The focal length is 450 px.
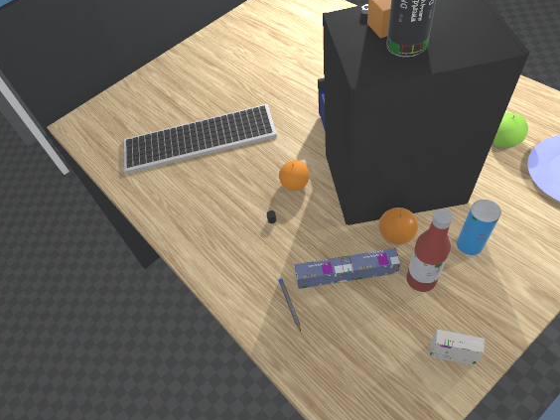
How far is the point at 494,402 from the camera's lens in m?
1.68

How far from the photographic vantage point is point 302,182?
1.10 m

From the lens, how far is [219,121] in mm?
1297

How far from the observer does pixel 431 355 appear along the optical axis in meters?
0.87

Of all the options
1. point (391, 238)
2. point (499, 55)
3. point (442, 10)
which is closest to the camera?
point (499, 55)

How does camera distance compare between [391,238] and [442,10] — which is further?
[391,238]

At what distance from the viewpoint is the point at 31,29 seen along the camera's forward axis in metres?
1.21

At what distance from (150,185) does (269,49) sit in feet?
2.05

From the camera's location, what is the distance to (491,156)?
1146 millimetres

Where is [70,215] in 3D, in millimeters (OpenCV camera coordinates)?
(-1152, 32, 2390)

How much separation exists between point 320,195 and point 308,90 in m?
0.39

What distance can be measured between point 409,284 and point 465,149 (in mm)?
291

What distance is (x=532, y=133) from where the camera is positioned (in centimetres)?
117.5

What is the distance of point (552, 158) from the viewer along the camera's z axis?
1118 mm

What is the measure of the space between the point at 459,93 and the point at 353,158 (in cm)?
20.6

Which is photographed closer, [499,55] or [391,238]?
[499,55]

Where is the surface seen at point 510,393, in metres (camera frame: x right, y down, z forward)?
(0.836, 0.670, 1.689)
